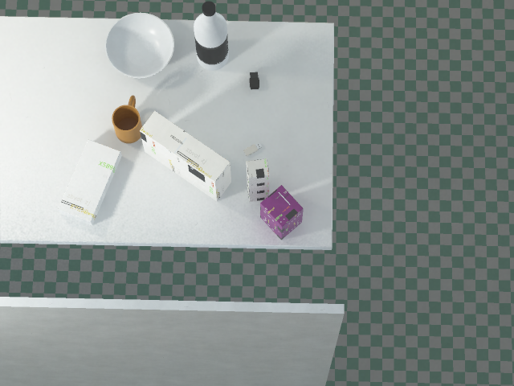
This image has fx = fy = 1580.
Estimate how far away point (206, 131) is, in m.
3.717
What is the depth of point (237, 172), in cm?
368.9
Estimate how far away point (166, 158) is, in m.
3.612
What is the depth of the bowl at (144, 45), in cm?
373.2
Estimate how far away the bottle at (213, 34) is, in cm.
359.1
